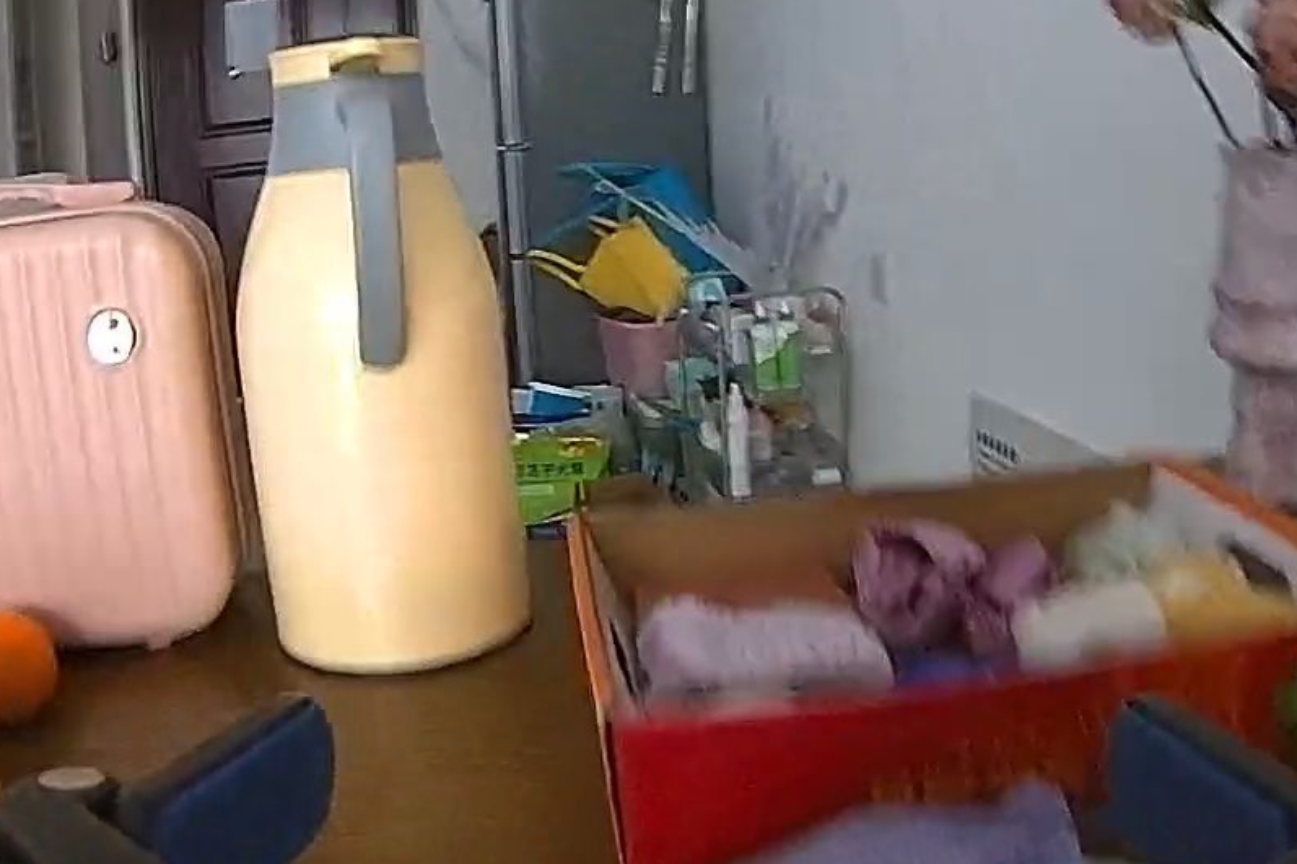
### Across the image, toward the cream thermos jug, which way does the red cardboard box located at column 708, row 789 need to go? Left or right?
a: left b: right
a

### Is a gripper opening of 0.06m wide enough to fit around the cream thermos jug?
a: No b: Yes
a

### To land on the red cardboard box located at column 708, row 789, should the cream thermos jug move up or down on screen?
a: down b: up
a

